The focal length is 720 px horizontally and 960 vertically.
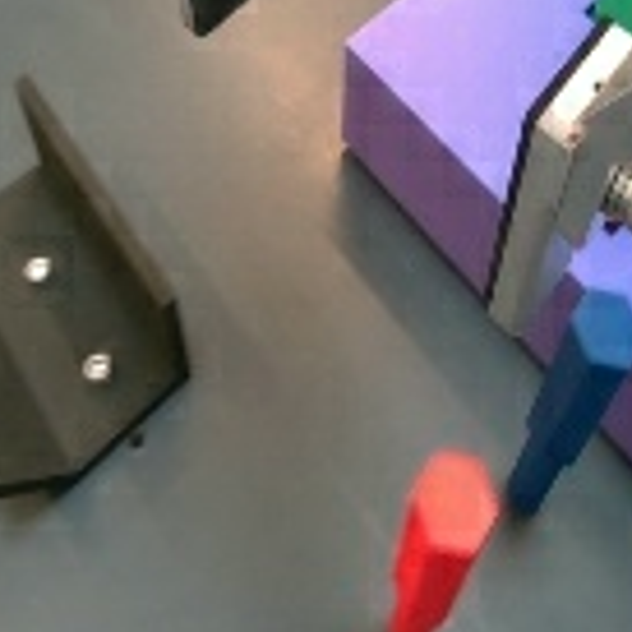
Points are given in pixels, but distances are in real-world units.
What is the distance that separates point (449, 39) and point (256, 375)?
14.6cm

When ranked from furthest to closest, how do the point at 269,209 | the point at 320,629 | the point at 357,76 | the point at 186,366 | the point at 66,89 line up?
the point at 66,89
the point at 269,209
the point at 357,76
the point at 186,366
the point at 320,629

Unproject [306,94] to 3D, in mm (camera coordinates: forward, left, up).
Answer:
(387, 5, 90)

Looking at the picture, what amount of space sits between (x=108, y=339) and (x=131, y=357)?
0.042ft

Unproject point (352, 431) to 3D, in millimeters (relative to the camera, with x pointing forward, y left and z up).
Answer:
(309, -16, -37)

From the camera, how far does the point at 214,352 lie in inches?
12.72

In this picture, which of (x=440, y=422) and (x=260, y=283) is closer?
(x=440, y=422)

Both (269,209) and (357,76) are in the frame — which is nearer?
(357,76)

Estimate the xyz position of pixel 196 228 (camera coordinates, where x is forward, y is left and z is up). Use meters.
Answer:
(0.350, 0.058, 0.032)

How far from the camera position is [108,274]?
0.331 metres

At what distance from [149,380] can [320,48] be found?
178mm

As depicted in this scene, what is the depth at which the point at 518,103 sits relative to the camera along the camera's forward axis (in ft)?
1.028

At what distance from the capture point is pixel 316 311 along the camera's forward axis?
1.092 feet

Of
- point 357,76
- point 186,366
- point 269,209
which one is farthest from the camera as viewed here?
point 269,209

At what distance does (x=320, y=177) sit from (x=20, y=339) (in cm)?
15.3

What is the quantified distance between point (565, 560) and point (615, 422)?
4.8 cm

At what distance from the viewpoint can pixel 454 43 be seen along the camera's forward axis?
32.7 cm

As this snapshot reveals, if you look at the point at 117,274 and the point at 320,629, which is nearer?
the point at 320,629

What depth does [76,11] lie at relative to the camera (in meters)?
0.411

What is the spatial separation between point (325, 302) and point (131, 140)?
0.408 ft

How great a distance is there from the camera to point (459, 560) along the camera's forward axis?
0.191m

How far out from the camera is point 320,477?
301 millimetres

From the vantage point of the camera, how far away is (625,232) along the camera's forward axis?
28.5cm
